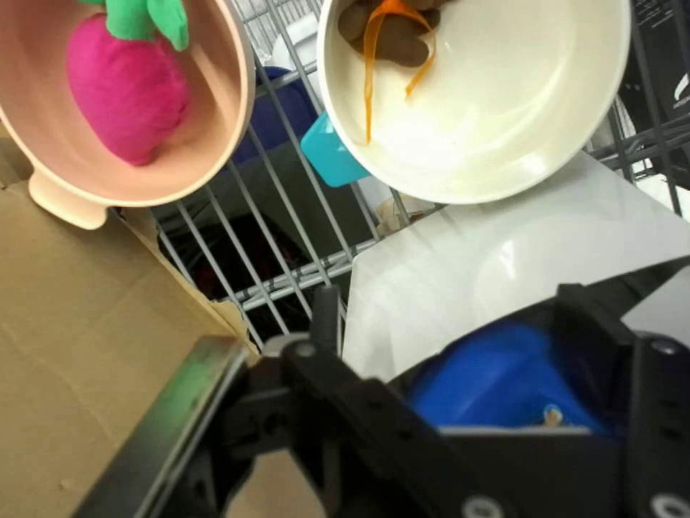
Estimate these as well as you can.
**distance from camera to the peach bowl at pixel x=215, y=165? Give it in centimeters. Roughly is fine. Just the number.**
24

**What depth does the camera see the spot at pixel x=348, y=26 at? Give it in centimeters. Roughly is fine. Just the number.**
24

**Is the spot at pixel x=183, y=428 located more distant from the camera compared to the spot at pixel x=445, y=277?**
Nope

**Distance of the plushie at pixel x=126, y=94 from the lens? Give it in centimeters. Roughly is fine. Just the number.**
23

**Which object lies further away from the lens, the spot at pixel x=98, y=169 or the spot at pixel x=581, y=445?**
spot at pixel x=98, y=169

